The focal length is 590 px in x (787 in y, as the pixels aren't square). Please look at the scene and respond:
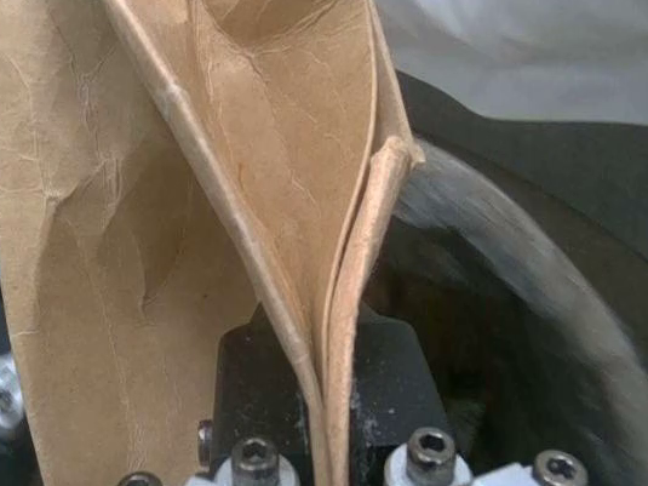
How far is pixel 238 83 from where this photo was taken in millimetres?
146

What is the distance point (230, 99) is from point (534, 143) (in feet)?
1.99

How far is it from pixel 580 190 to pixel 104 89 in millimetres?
632

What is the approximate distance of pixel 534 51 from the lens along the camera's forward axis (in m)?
0.41

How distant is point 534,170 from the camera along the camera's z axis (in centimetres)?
70.9

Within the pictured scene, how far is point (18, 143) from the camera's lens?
0.417 feet

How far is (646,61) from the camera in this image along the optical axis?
38.2 cm

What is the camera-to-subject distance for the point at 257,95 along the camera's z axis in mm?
146

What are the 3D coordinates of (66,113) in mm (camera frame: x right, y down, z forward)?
(-60, -23, 131)

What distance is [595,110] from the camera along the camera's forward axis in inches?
16.59

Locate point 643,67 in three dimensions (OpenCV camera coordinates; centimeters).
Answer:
(19.3, -7.9, 38.6)

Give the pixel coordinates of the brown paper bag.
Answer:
(158, 113)

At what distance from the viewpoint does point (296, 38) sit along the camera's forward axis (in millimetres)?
148
